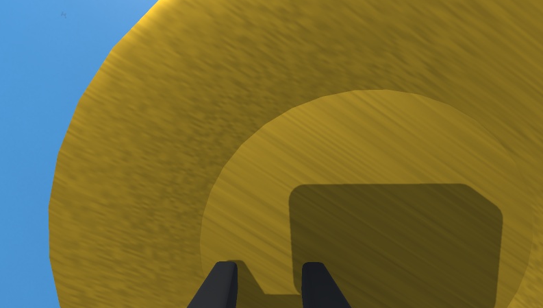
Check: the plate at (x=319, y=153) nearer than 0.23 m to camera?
Yes
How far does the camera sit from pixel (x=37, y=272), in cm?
12.1 cm
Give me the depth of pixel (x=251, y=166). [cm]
10.4 cm
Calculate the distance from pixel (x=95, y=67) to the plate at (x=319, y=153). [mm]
64 mm
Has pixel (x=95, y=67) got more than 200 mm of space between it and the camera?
No
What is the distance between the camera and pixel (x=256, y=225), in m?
0.110 m
